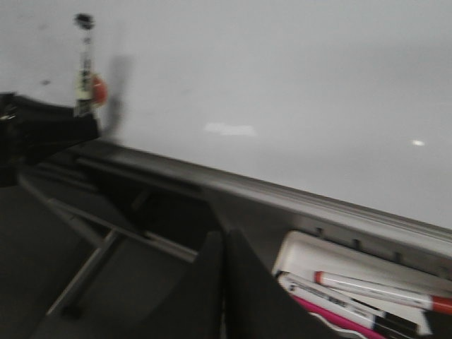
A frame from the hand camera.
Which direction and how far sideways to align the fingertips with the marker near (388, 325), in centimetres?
Right 15.5 cm.
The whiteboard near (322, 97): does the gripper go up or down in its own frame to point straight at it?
Up.
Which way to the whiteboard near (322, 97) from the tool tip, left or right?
Right.
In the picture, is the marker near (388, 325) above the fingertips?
No.
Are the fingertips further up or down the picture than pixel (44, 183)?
Down.
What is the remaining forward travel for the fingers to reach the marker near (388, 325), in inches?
6.2 in.
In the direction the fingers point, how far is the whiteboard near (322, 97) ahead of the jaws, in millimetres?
165 mm.
